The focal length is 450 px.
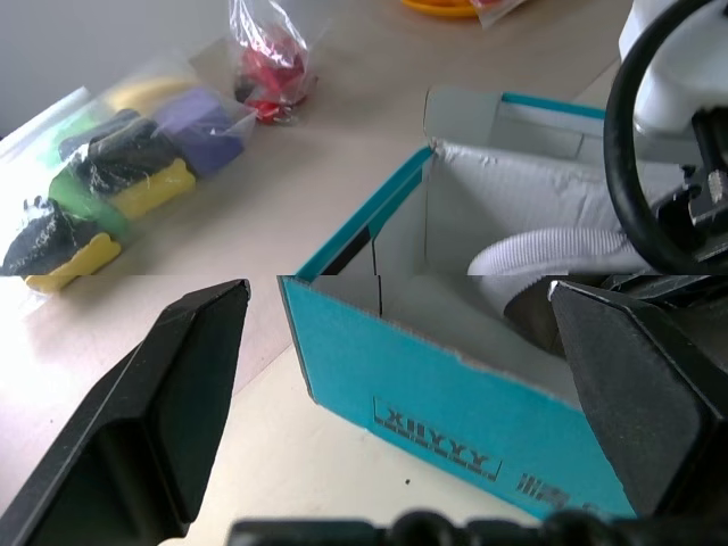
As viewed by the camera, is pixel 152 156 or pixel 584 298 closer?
pixel 584 298

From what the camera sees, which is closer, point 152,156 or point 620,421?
point 620,421

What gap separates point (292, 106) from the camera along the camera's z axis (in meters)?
0.416

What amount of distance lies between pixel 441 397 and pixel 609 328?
0.322 ft

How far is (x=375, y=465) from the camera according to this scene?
22.9 cm

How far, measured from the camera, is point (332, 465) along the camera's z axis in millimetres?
233

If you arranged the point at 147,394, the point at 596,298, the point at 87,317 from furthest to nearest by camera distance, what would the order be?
the point at 87,317
the point at 596,298
the point at 147,394

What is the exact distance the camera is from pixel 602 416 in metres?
0.083

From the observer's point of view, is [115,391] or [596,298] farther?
[596,298]

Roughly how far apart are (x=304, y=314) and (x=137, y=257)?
0.237 meters

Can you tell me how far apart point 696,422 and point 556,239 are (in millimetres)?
131

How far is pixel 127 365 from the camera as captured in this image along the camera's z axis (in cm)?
6.7

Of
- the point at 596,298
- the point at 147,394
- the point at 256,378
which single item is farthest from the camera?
the point at 256,378

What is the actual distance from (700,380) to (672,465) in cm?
1.3

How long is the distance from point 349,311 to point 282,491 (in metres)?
0.128

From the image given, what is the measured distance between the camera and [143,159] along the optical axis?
1.137 feet

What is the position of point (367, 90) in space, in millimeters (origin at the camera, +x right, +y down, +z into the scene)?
(5, -176, 428)

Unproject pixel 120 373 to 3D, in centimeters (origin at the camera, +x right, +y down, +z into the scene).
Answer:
(-3.6, 1.5, 6.6)

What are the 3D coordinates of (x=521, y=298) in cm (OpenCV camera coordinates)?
(7.2, 1.1, 20.6)

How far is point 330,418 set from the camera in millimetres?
249

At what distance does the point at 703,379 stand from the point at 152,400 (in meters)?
0.077

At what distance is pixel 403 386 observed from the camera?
181 mm

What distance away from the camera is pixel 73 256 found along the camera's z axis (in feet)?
1.076
